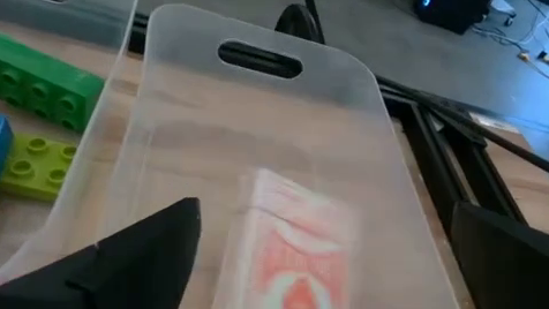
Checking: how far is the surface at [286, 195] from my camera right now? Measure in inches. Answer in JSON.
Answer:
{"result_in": 10.3}
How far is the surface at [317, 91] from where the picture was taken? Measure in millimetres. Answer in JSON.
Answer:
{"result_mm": 280}
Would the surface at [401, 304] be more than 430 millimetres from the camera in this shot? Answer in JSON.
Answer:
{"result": false}
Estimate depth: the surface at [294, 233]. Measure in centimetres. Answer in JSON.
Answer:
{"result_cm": 24.4}
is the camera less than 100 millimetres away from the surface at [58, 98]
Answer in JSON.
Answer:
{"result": false}
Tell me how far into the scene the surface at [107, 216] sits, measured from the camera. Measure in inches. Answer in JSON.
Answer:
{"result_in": 8.1}
